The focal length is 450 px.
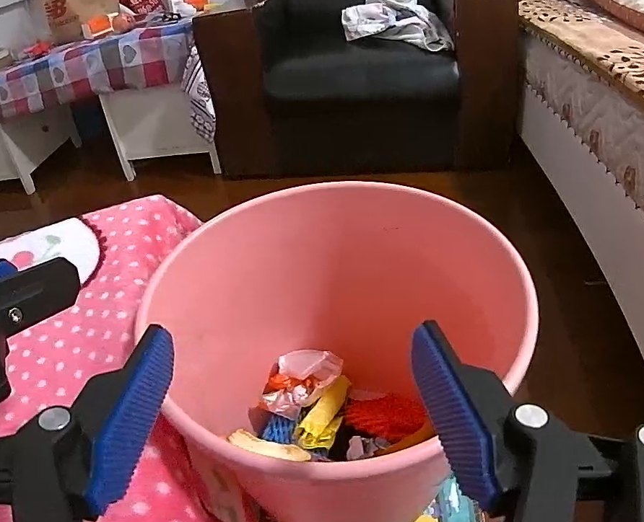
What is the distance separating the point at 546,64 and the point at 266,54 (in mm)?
759

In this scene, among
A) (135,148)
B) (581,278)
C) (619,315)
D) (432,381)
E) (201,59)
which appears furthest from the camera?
(135,148)

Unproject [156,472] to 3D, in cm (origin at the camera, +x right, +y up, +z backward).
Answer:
(-7.9, -10.6, -19.1)

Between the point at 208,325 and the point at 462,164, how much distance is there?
112.7 cm

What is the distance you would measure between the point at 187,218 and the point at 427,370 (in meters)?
0.346

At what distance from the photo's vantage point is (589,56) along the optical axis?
0.687m

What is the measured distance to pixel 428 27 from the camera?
44.98 inches

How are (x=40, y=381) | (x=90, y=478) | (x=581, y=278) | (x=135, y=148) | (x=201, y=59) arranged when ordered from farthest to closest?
(x=135, y=148) > (x=201, y=59) > (x=581, y=278) > (x=40, y=381) > (x=90, y=478)

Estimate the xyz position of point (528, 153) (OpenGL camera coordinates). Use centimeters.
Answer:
(64.7, 32.0, -124.8)

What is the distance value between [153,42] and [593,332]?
1358 millimetres

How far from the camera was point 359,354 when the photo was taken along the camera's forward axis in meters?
0.403

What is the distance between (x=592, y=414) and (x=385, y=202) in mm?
645

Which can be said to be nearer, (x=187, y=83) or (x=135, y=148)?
(x=187, y=83)

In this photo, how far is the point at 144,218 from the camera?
0.359 metres

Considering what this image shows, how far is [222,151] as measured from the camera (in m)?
1.314

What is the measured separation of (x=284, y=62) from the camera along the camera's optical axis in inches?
46.18

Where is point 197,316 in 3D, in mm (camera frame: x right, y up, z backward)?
(-84, -39, -294)

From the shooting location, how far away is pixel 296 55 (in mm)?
1197

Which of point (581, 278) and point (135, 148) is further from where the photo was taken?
point (135, 148)

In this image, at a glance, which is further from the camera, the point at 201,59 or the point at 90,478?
the point at 201,59

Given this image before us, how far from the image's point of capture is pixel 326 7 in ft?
4.364

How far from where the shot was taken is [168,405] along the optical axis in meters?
0.186

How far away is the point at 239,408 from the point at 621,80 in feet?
2.475
